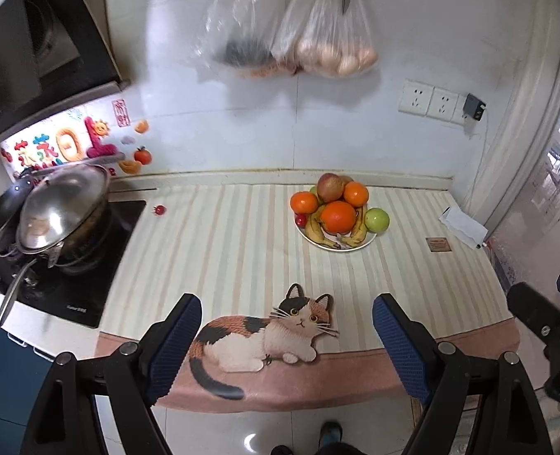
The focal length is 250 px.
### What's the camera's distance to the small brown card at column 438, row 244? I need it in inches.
22.6 inches, roughly.

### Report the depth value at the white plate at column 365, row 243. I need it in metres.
It's about 0.535 metres away.

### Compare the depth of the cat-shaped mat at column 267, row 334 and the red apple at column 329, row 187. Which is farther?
The red apple.

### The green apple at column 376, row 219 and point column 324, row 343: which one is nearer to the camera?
Point column 324, row 343, it seems.

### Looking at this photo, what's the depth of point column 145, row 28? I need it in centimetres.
I'd say 37.4 centimetres.

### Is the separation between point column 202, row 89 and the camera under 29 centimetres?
no

